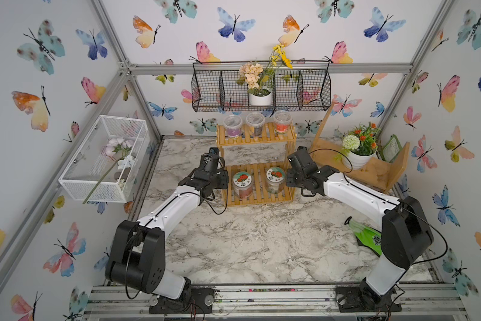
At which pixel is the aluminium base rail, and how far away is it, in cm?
(416, 300), 76.4 cm
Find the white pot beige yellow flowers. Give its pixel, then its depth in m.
(258, 77), 0.838 m
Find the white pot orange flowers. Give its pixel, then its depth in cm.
(359, 148), 91.4 cm
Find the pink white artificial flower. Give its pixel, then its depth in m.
(116, 148), 0.752 m
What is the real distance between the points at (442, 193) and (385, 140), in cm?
44.3
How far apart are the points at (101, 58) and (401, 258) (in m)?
1.10
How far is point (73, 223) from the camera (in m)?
0.71
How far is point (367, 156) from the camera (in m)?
0.92
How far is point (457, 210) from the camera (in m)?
0.77
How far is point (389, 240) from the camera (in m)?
0.48
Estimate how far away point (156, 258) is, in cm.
44.2
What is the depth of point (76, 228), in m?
0.72
